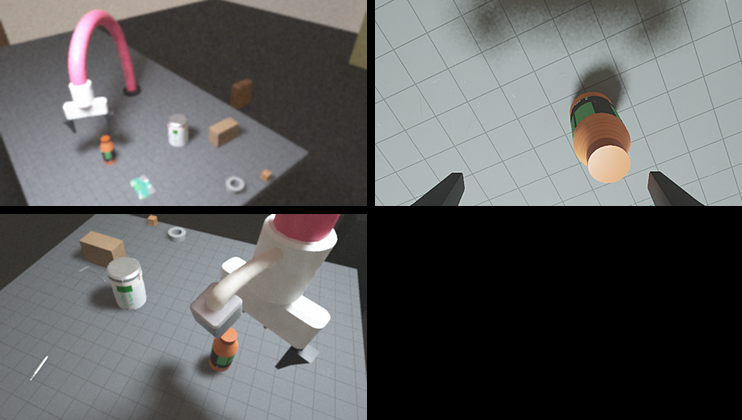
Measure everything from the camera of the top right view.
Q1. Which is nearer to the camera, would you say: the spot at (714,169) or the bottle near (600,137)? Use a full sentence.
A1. Comparing how far the spot at (714,169) and the bottle near (600,137) are from the camera, the nearer is the bottle near (600,137).

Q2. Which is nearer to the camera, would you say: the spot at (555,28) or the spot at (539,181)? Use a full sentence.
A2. Comparing how far the spot at (555,28) and the spot at (539,181) are from the camera, the nearer is the spot at (555,28).

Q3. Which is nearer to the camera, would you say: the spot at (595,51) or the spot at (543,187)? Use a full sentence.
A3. Comparing how far the spot at (595,51) and the spot at (543,187) are from the camera, the nearer is the spot at (595,51).

